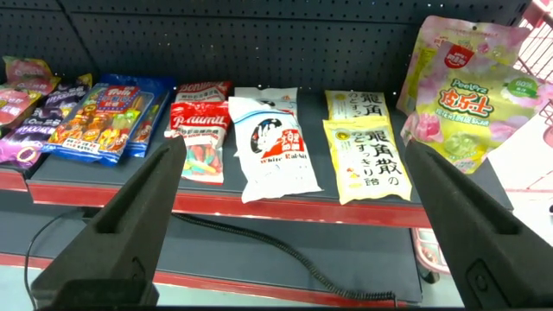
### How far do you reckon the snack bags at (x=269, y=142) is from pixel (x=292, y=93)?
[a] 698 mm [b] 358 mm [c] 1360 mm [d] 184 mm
[d] 184 mm

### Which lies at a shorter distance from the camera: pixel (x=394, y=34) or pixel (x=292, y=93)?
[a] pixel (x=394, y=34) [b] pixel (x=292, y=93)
[a] pixel (x=394, y=34)

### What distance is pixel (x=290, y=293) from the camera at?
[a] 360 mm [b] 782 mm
[b] 782 mm

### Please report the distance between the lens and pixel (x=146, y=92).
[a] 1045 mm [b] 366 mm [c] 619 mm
[c] 619 mm

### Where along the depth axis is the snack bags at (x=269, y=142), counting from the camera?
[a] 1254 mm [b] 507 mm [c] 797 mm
[b] 507 mm

